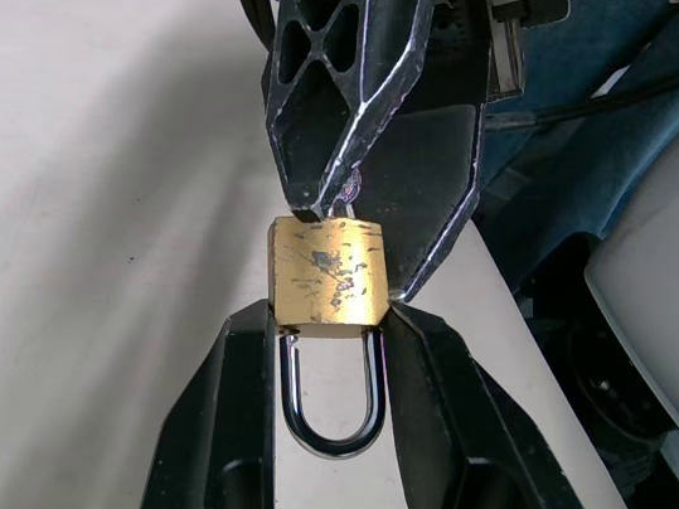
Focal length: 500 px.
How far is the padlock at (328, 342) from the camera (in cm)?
8.9
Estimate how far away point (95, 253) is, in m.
0.183
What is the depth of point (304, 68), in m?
0.080
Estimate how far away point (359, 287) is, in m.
0.090
